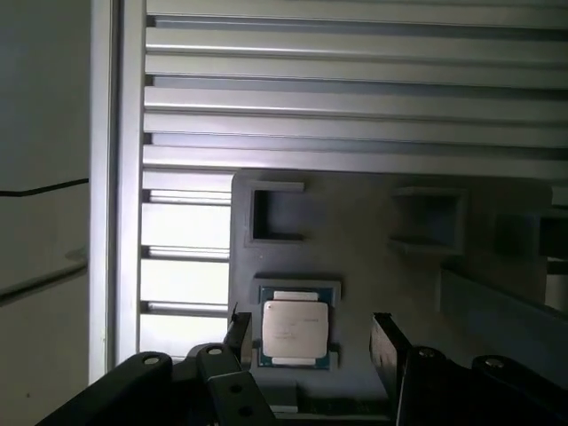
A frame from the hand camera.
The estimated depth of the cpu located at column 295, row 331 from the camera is 0.23m.
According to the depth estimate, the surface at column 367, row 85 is 0.24m from the camera.
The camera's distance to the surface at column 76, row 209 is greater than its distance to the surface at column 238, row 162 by 0.85m.
